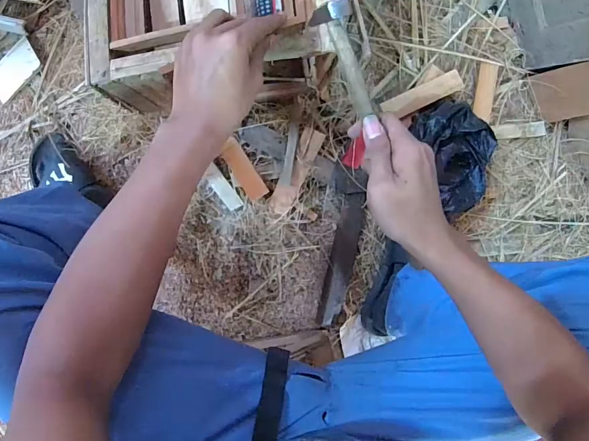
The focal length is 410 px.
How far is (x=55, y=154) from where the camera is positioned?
2.066 feet

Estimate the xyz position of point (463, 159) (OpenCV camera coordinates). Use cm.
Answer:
(28.6, -10.3, 65.4)

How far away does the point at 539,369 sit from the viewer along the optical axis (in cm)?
29.3

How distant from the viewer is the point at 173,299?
730 millimetres

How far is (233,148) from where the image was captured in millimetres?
653

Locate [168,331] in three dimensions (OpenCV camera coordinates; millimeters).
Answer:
(-123, 110, 384)

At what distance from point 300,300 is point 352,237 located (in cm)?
15.3

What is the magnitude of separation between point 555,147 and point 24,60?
106.3 cm

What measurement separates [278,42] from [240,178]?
0.977 ft

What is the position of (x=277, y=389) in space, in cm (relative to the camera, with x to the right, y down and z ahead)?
(-1.8, 17.8, 41.1)

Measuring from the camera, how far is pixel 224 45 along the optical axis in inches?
12.14

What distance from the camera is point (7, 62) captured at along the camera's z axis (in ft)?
2.124

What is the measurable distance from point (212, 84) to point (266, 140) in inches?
13.24

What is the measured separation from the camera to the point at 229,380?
392 millimetres

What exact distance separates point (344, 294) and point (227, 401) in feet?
1.234

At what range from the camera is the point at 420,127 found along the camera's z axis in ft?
1.966

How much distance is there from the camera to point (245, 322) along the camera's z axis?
73.4 cm
